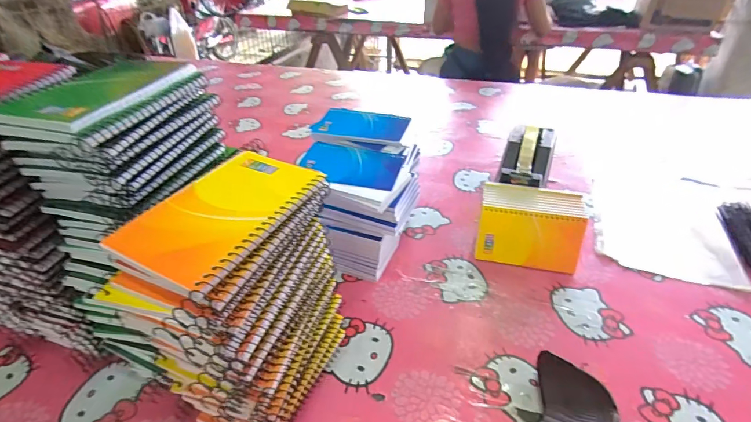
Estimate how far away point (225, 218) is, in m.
0.26
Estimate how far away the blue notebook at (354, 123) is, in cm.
55.4
